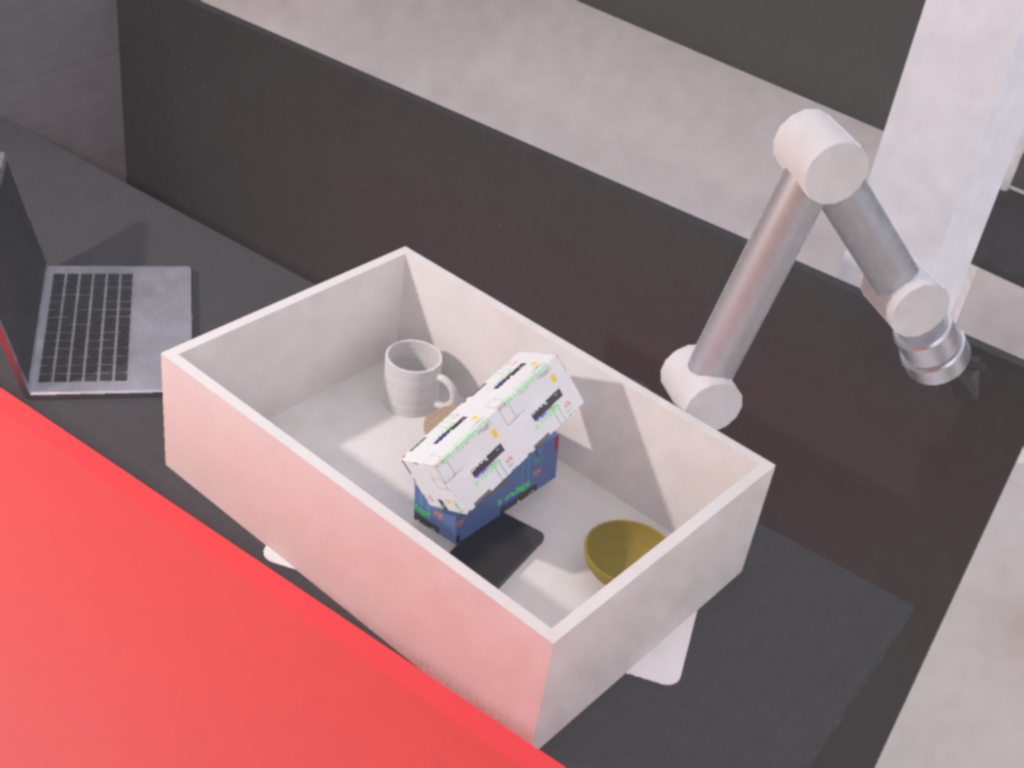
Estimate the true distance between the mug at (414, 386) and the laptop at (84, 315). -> Approximately 0.49 metres.
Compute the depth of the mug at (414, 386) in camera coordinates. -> 1.71 metres from the camera.
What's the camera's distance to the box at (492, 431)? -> About 1.47 metres from the camera.
